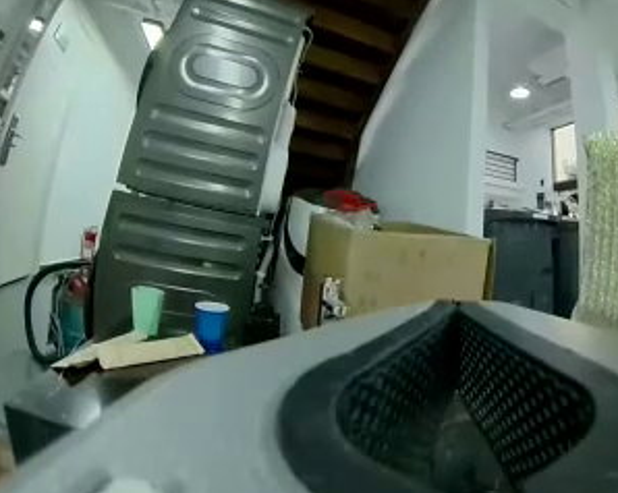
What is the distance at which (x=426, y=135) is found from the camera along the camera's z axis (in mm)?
1584

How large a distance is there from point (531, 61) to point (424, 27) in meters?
1.515

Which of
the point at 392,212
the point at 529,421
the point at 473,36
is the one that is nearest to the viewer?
the point at 529,421

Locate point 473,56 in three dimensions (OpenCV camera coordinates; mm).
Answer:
(738, -902, 1162)

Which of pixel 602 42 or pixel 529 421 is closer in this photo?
pixel 529 421

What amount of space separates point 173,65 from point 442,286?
3.815 ft

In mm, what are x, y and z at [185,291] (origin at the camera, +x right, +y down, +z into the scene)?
(-396, 149, 1101)

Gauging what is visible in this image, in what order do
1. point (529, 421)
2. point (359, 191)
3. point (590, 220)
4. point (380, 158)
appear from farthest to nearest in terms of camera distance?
1. point (359, 191)
2. point (380, 158)
3. point (590, 220)
4. point (529, 421)

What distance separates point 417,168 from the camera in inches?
64.87

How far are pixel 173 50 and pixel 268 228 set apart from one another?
0.703m

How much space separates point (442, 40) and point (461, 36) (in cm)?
21.2

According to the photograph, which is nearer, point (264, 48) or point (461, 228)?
point (264, 48)

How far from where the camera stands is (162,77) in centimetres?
101.1

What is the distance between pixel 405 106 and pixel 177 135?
4.867 feet

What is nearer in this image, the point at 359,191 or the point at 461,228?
the point at 461,228

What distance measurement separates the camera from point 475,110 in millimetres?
1177

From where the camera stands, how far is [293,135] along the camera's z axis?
2.609m

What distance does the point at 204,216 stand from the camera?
1089mm

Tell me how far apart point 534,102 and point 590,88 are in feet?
7.126

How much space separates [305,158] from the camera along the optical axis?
9.218 ft

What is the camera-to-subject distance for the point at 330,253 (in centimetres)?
103.3

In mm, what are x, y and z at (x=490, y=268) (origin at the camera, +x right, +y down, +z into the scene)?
(610, 107, 990)

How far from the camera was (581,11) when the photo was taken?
3.414 feet
